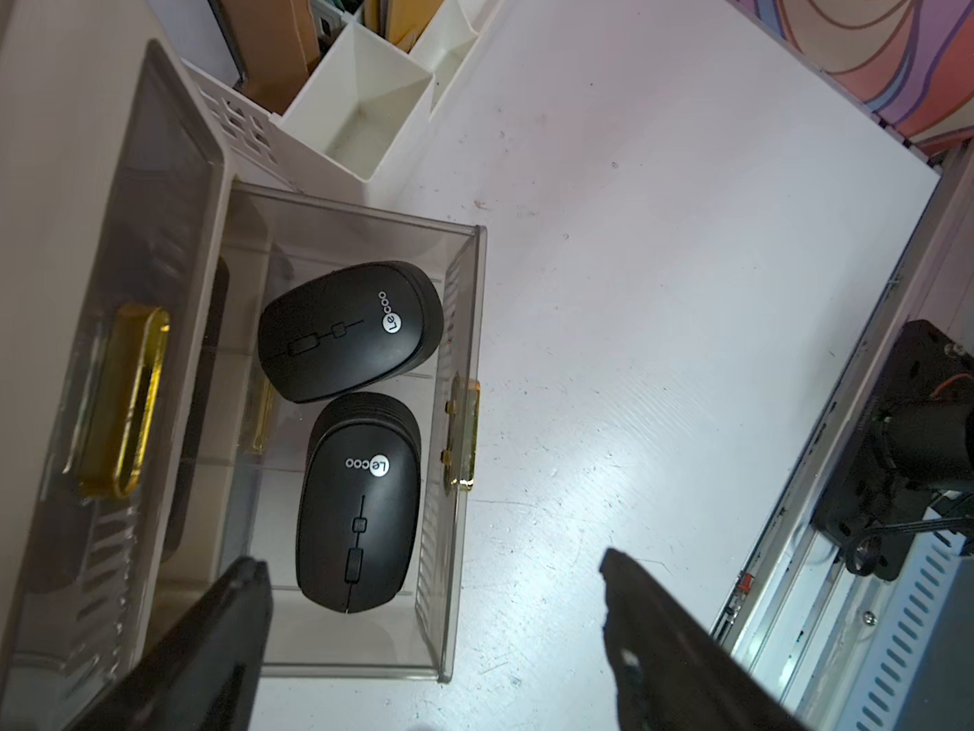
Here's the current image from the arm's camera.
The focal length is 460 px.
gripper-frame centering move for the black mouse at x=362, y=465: Left by 1 inch, down by 3 inches.
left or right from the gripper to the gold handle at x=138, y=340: Left.
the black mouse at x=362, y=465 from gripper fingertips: 6 inches.
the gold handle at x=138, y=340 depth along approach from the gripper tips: 2 inches.
